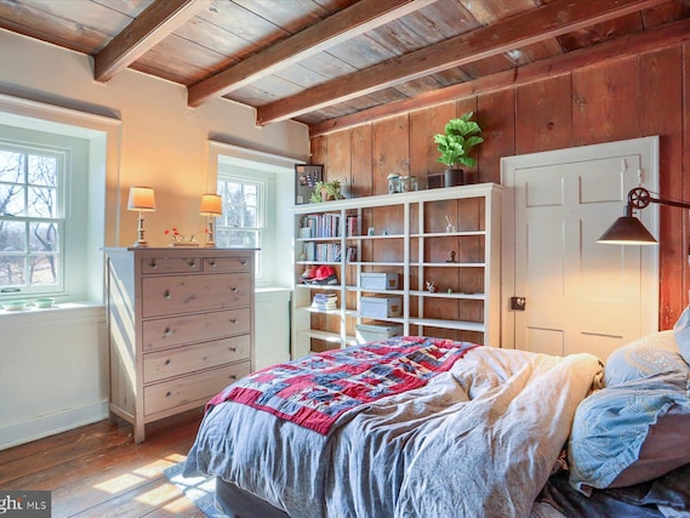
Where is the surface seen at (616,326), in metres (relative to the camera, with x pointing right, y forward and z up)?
(1.83, 2.75, -0.46)

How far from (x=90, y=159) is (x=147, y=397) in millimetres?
1855

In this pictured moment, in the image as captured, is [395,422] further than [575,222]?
No

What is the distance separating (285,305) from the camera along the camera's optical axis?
4.32m

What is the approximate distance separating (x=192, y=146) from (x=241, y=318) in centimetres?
152

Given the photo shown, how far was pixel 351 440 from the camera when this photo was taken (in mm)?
1389

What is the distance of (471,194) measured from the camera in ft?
10.3

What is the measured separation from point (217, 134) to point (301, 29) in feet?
4.76

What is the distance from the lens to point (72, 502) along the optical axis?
2076mm

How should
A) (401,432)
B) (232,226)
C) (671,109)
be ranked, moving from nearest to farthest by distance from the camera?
1. (401,432)
2. (671,109)
3. (232,226)

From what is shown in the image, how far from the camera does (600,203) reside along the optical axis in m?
2.80

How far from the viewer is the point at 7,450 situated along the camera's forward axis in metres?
2.65

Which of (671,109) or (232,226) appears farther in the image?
(232,226)

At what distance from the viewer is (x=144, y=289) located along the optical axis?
2.77m

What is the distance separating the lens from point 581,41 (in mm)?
2740

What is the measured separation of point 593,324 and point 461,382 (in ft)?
5.31

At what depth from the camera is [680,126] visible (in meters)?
2.54

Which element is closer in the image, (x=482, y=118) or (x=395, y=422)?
(x=395, y=422)

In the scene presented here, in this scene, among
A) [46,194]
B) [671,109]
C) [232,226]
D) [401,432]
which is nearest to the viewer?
[401,432]

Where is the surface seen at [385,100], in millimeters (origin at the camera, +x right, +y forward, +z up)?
(368, 3783, 1448)

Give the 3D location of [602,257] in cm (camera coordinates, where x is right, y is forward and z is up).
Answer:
(176, 280, 1)

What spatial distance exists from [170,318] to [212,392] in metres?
0.66

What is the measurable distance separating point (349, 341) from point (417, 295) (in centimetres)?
90
